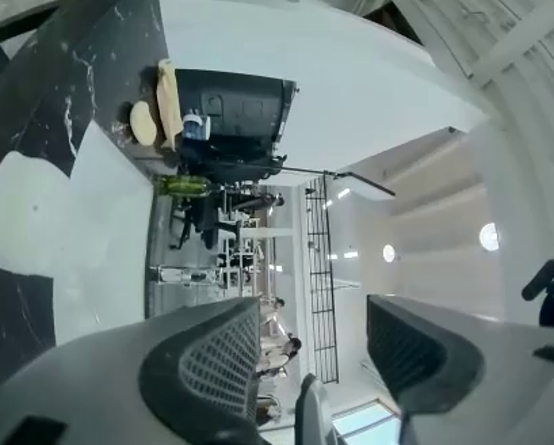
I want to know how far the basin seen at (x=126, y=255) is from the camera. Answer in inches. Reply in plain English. Estimated at 16 inches.
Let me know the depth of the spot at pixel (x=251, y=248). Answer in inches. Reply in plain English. 241 inches, roughly.
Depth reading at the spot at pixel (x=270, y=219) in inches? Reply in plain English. It's 257 inches away.
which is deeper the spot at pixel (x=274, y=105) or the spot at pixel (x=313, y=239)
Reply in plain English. It's the spot at pixel (x=313, y=239).
